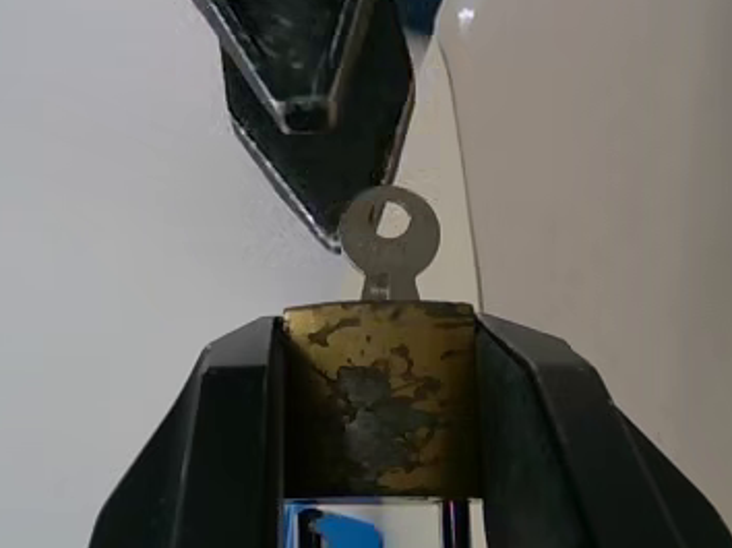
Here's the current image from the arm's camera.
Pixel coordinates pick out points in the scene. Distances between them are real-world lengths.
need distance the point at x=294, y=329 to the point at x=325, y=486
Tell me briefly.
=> About 1.8 centimeters, straight-line.
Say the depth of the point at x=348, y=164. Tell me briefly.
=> Approximately 10.6 centimeters.
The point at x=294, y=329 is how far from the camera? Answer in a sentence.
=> It's 9.4 centimeters away.
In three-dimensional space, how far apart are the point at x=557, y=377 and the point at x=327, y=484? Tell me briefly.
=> Close to 2.7 centimeters.
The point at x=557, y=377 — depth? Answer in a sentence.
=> The point at x=557, y=377 sits about 8.0 centimeters away.
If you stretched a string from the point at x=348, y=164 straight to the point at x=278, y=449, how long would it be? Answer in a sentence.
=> It comes to 4.5 centimeters.
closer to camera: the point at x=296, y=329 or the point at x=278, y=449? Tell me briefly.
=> Going with the point at x=278, y=449.
